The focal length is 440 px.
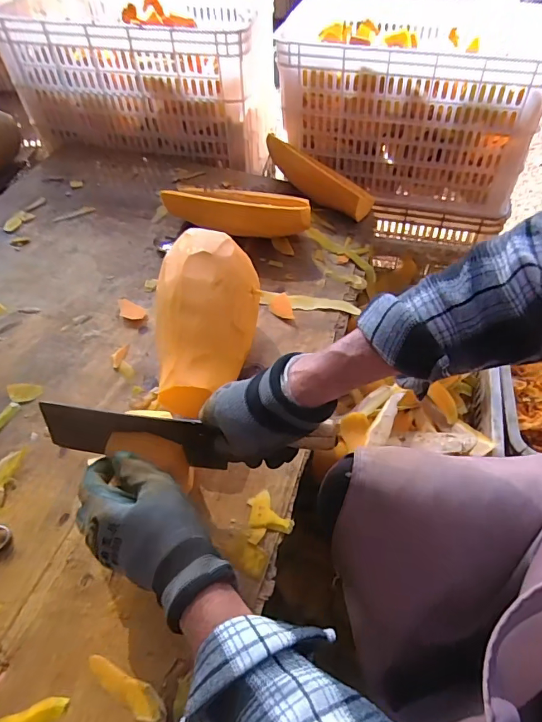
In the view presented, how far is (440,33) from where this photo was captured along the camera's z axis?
1.123 metres

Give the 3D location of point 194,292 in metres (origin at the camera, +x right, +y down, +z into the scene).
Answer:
(-0.086, -0.076, 0.516)

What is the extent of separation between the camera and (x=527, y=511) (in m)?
0.366

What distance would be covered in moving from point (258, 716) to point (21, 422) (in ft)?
1.476

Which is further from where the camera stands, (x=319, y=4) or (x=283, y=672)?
(x=319, y=4)

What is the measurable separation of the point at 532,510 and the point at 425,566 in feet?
0.355

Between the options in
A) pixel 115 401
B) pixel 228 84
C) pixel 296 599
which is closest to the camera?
pixel 115 401

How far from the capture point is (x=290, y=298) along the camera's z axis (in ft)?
2.235

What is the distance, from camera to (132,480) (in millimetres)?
347

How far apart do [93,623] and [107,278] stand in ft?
1.648

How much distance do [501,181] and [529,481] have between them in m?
0.700

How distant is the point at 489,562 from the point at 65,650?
378 millimetres

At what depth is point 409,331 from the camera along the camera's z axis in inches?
11.98

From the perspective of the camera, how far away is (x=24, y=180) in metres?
0.892

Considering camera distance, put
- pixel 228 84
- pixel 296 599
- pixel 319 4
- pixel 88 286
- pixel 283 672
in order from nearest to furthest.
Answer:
1. pixel 283 672
2. pixel 296 599
3. pixel 88 286
4. pixel 228 84
5. pixel 319 4

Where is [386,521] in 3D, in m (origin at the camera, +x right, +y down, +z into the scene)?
(0.098, 0.137, 0.358)

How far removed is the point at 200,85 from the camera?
0.902 meters

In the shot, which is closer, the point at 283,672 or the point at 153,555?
the point at 283,672

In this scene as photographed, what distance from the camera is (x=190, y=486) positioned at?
18.00 inches

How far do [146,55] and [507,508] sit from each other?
96.7cm

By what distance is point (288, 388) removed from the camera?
332 mm

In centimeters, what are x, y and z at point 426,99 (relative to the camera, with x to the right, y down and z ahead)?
(28.0, -46.4, 80.9)

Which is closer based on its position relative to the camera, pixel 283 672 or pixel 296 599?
pixel 283 672
